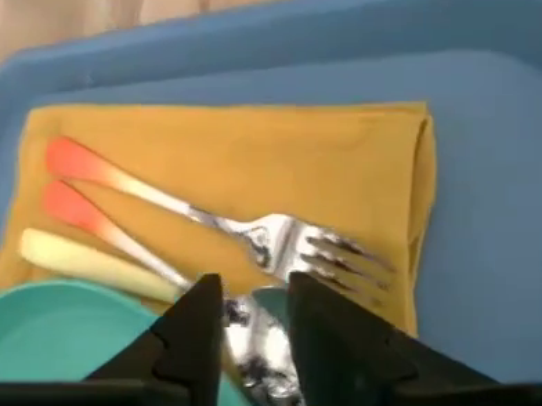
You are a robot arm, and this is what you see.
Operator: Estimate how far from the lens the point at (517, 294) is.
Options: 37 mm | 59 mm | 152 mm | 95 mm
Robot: 152 mm
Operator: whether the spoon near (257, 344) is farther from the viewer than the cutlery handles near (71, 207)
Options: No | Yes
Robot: No
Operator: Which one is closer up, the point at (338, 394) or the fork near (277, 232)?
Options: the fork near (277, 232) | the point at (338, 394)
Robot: the point at (338, 394)
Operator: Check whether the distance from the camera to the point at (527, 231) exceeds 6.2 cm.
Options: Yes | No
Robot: Yes
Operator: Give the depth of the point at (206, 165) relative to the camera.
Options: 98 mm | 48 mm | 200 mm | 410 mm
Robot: 200 mm
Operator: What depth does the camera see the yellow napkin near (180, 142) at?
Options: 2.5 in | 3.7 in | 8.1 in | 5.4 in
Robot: 8.1 in
